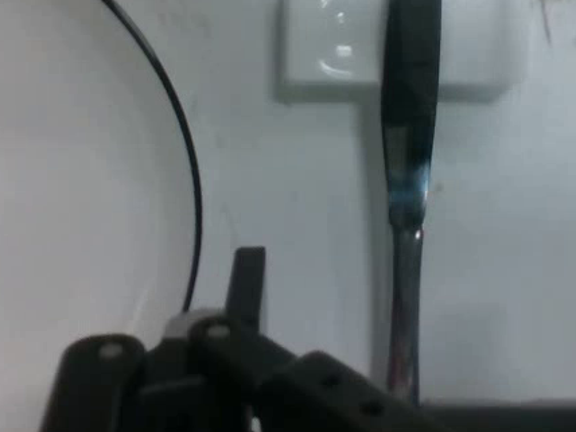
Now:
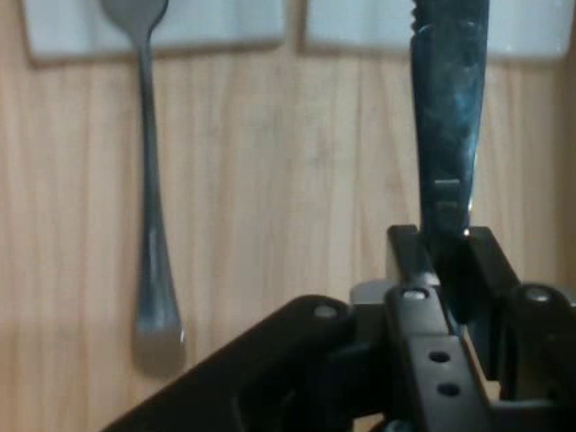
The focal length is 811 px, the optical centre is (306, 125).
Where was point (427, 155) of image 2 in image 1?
moved
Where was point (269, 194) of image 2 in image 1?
out of view
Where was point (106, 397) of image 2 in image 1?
out of view
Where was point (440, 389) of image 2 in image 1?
on the gripper
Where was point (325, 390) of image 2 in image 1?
moved
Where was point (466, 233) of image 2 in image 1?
on the gripper
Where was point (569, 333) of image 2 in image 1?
on the gripper
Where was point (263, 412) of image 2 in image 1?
on the gripper
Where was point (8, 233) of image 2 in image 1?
out of view
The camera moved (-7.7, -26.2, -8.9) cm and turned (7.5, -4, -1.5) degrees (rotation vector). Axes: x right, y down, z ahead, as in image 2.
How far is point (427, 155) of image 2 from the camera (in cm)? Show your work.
In image 1: it moved, so can't triangulate
Depth by eye ≈ 17.1 cm
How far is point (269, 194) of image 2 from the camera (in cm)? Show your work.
In image 1: out of view, so can't triangulate
Depth by eye ≈ 34.5 cm
